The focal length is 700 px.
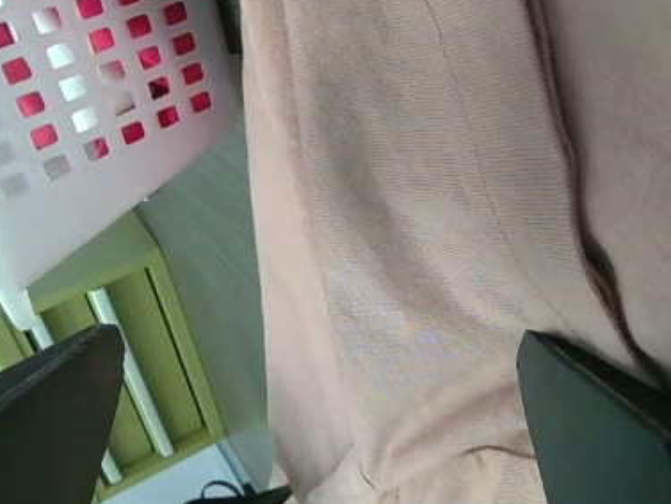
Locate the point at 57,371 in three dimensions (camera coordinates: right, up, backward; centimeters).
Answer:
(-4.3, -1.9, -10.8)

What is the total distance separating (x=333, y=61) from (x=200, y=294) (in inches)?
17.90

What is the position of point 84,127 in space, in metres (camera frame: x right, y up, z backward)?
(-0.076, 0.038, -0.211)

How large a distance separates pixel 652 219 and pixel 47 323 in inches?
25.03

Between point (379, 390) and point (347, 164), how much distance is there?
0.060 m

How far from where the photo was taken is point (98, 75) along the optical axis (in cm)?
20.8

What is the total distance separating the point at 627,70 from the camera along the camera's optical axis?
0.096 m

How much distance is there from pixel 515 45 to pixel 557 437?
0.066 meters

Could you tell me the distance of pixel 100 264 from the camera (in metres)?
0.653

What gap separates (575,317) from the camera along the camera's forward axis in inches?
4.74

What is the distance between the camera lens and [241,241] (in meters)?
0.370

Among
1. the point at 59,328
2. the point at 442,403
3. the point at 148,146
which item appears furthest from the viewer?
the point at 59,328

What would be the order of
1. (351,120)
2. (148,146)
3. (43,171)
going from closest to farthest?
(351,120) < (43,171) < (148,146)

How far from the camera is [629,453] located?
92 millimetres

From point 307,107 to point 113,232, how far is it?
0.585m

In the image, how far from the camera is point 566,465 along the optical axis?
115 millimetres

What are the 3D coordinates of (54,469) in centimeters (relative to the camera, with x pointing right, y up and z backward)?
(-4.3, -3.3, -10.7)

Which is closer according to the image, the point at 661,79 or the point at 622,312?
the point at 661,79

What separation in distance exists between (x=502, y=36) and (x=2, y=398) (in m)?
0.090

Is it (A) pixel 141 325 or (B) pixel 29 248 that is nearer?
(B) pixel 29 248

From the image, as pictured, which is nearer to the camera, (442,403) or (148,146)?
(442,403)

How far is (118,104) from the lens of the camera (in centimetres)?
21.6

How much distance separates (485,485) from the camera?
0.580 feet
